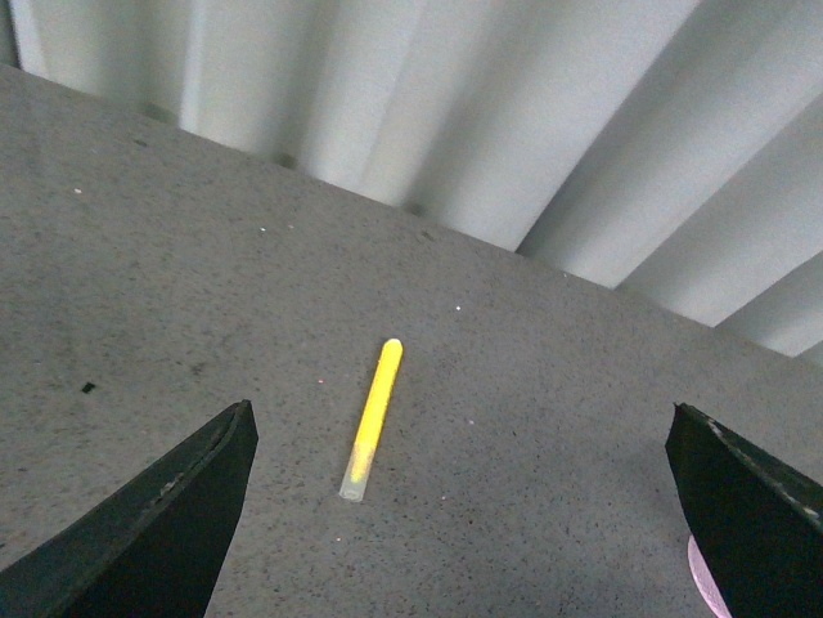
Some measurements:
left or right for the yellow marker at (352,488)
I'm going with left.

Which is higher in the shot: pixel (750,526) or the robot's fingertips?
The robot's fingertips are higher in the shot.

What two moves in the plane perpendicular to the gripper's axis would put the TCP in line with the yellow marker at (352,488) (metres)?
Shift 0.046 m left and 0.192 m down.

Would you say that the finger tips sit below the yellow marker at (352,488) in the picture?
No.

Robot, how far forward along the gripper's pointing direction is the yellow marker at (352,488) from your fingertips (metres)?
Approximately 0.154 m.

